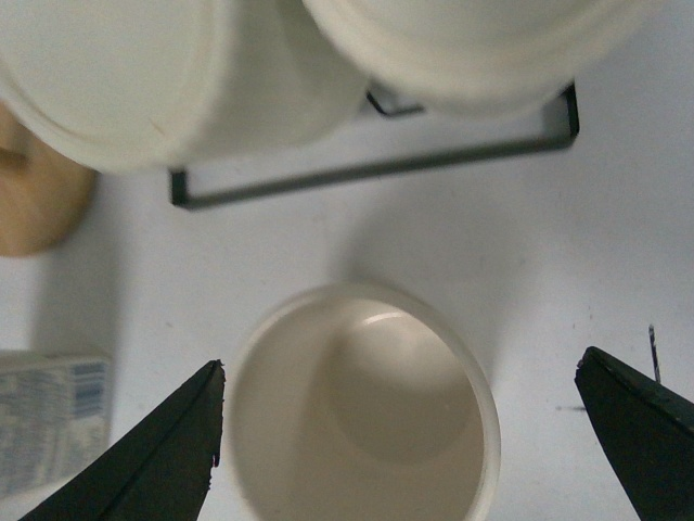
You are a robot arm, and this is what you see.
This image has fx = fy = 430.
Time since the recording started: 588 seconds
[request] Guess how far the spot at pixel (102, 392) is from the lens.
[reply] Roughly 264 millimetres from the viewpoint.
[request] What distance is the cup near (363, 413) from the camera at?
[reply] Its depth is about 216 millimetres.
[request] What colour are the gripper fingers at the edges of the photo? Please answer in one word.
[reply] Black
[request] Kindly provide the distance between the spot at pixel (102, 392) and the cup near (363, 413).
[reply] I'd say 166 millimetres.
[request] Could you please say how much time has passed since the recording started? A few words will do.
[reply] 588 seconds
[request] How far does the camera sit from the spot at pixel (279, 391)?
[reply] 167 millimetres.
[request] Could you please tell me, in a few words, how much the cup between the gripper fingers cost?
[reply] Can't tell from the photo.
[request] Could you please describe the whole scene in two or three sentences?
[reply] A pale, open-topped cup sits on a white surface between two dark gripper fingers. Behind it, two more off-white round items are near a dark thin-framed stand. On the left there is a rounded wooden object and part of a small box with printed text.
